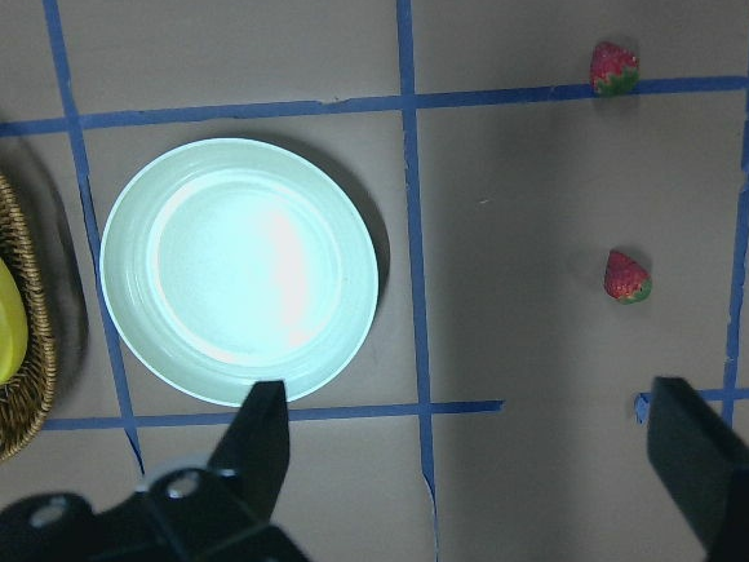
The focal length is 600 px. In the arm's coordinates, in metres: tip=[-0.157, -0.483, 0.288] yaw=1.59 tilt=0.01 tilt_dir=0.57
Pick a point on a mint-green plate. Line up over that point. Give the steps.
Mint-green plate: at (239, 275)
Going straight down, the gripper lands at: (445, 218)
Error right in the picture ≈ -0.154 m
Error up in the picture ≈ -0.040 m
Picture right, in the arm's axes = (cos(yaw), sin(yaw)) = (cos(1.59), sin(1.59)) = (-0.019, 1.000)
Picture up, in the arm's axes = (-sin(yaw), cos(yaw)) = (-1.000, -0.019)
Move = error right × picture right + error up × picture up = -0.154 × (-0.019, 1.000) + (-0.040) × (-1.000, -0.019) = (0.043, -0.153) m
New position = tip + move = (-0.157, -0.483) + (0.043, -0.153) = (-0.114, -0.636) m
Distance to move = √(0.043² + (-0.153)²) = 0.159 m
Lined up before moving (within 0.02 m)? 0.159 ≥ 0.02, so no
